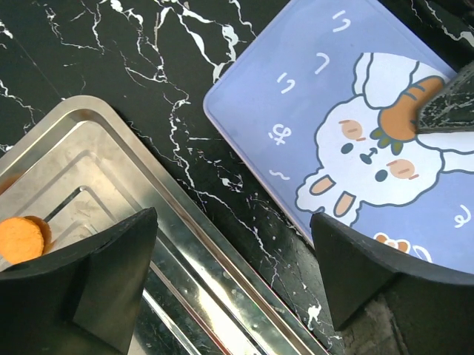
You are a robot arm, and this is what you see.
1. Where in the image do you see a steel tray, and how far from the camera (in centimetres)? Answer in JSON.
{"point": [111, 177], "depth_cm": 25.6}
